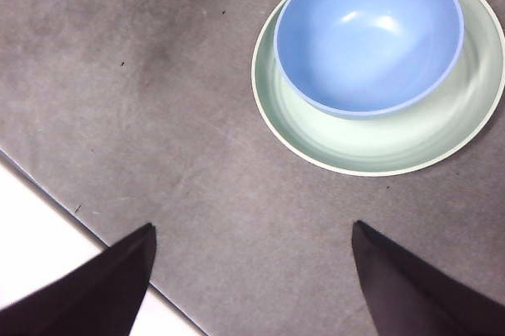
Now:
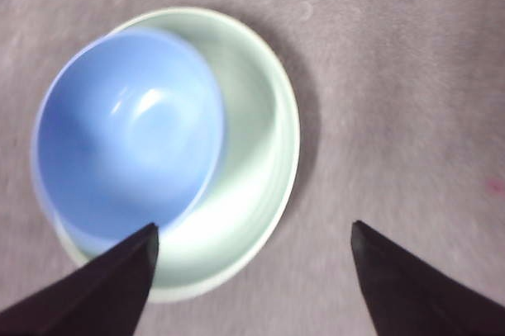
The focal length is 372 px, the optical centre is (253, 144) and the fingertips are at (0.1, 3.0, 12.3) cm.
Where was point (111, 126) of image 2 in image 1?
[329, 30]
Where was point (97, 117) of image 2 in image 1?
[323, 19]
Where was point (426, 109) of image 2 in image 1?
out of view
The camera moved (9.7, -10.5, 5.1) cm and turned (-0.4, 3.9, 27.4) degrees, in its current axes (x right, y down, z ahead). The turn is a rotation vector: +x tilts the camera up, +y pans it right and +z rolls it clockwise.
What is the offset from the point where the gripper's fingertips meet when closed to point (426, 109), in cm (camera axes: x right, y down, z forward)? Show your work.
In image 1: out of view, so can't triangulate
Depth: about 24.1 cm
Right of the camera = (x - centre x) * depth / focal length = (426 - 253) * 24.1 / 372 = 11.2 cm
Down from the camera = (y - centre y) * depth / focal length = (109 - 144) * 24.1 / 372 = -2.3 cm
From the fingertips = (right, down, depth) - fingertips = (11.2, -2.3, 24.1) - (0.1, 3.0, 12.3) = (11.1, -5.3, 11.8) cm
Between the fingers? no
